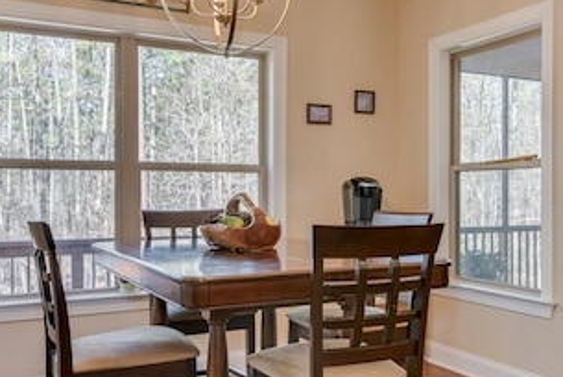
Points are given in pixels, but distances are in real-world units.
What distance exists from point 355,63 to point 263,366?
9.35 feet

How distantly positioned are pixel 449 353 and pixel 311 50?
2179mm

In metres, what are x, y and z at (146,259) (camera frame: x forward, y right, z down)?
(2.29, -0.47, 0.25)

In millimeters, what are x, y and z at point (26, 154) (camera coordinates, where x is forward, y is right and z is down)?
(3621, -1382, -186)

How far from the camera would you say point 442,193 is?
4161 mm

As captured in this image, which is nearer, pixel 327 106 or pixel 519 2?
pixel 519 2

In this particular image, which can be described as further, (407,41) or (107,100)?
(407,41)

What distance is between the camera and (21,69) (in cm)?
363

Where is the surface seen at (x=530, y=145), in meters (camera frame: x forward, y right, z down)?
(3.55, 1.43, -0.25)

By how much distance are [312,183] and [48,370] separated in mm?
2396

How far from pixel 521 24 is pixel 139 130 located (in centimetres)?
227

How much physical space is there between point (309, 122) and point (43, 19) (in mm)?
1686

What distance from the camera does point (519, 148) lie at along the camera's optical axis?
11.9 ft

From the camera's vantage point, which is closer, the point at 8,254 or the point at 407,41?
the point at 8,254

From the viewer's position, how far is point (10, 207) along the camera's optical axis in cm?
359

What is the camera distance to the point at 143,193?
3.85 metres

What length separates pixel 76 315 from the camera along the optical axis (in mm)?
3636

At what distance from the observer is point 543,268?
334cm

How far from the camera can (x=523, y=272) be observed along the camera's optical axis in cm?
363

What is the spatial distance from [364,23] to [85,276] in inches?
97.8

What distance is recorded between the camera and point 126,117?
3800 mm
